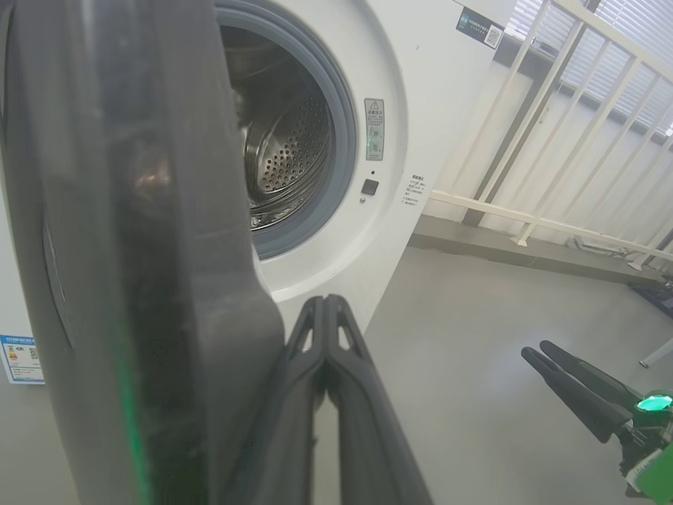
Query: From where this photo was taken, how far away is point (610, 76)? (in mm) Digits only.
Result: 1412
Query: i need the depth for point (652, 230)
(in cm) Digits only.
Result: 203.3
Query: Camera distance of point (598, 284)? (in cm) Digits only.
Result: 198.5
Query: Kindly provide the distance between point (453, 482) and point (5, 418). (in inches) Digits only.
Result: 29.6
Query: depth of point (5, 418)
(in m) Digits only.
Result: 0.480
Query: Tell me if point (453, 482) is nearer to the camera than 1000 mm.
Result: yes
